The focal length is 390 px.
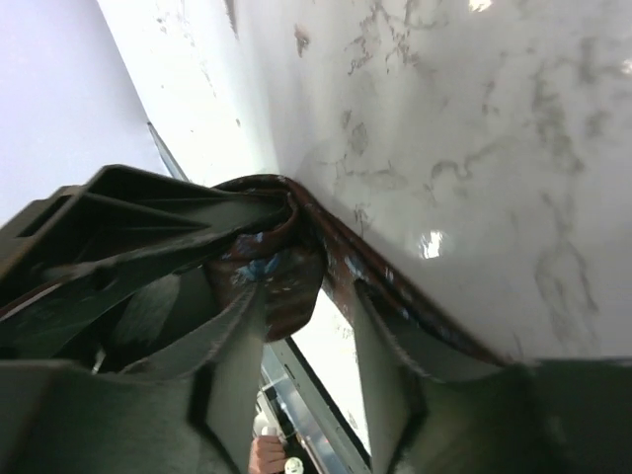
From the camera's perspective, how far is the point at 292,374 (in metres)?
0.46

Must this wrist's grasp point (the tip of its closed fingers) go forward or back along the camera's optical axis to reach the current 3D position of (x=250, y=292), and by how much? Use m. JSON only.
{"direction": "back", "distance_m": 0.018}

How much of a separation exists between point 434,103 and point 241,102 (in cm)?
13.1

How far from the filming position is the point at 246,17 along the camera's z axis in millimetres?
140

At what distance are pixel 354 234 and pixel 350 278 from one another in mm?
24

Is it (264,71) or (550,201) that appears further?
(264,71)

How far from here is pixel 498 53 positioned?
0.06m

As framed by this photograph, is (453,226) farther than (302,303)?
No

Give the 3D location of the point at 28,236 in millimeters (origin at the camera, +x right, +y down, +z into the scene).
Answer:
(-102, 0, 136)

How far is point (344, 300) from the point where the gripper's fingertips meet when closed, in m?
0.04

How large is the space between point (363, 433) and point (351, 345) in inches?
4.62

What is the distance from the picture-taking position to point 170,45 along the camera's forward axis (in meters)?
0.27

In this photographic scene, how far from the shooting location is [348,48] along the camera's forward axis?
0.315 ft

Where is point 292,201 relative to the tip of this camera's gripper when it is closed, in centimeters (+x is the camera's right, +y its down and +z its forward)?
(-0.7, -3.6, 1.9)

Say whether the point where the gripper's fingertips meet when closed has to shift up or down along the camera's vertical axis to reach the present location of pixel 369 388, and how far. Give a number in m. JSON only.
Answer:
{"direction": "down", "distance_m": 0.021}

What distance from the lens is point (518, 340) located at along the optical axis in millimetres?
89

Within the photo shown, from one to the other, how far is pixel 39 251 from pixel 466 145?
0.428 feet

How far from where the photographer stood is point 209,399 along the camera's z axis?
0.222 feet

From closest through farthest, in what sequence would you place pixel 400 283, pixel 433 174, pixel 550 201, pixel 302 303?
pixel 550 201, pixel 433 174, pixel 400 283, pixel 302 303

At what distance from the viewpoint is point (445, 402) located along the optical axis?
0.151 feet

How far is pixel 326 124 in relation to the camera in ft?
0.41

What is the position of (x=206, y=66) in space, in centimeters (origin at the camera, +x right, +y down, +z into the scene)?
(-6.0, -9.6, 21.5)

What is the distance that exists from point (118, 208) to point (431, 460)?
14.0 cm

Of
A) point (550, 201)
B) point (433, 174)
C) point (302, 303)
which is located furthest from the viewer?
point (302, 303)

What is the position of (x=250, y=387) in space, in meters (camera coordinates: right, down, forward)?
(-0.018, 0.042, 0.108)
